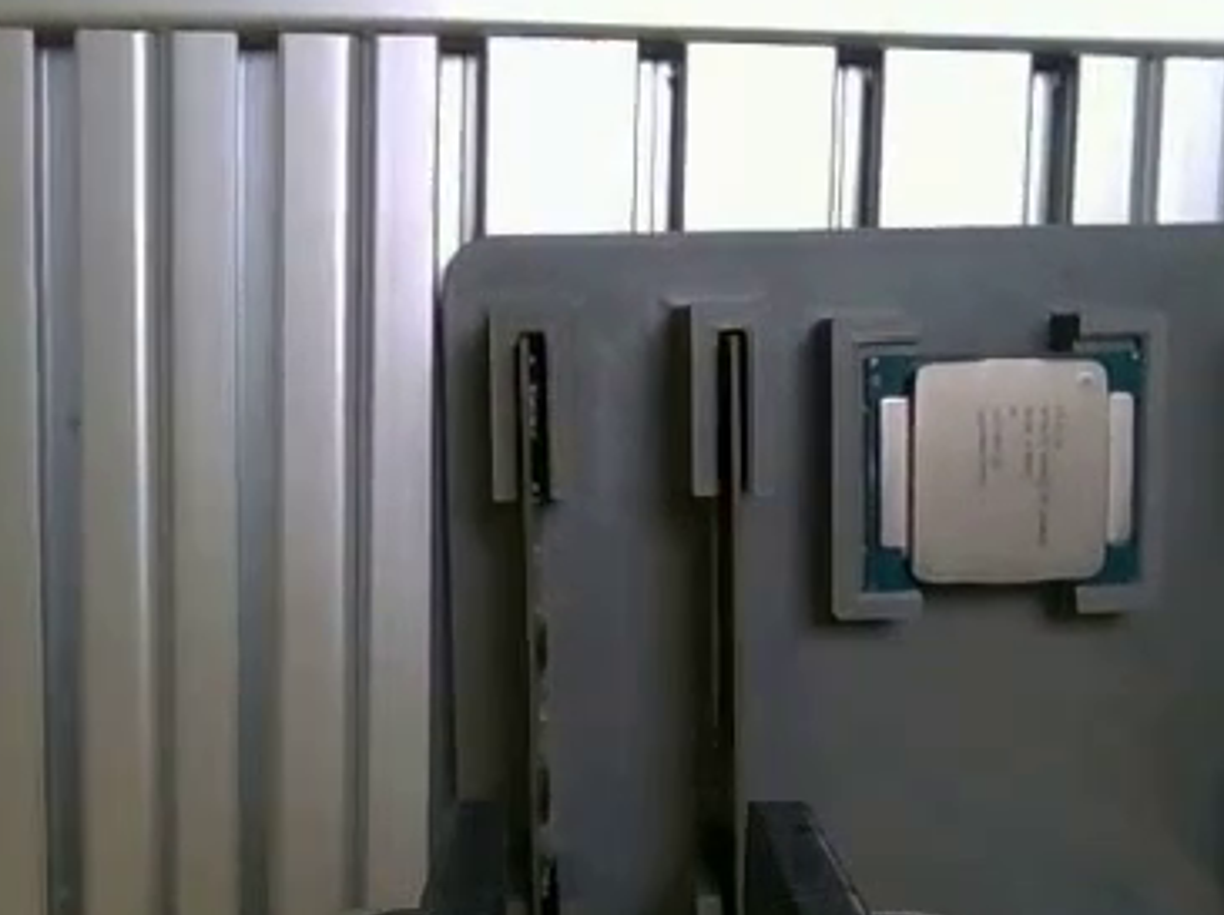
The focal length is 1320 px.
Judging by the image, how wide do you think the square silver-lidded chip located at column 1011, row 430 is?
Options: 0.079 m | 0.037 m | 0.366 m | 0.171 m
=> 0.037 m
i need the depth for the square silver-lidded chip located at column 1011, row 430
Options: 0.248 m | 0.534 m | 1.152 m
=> 0.248 m
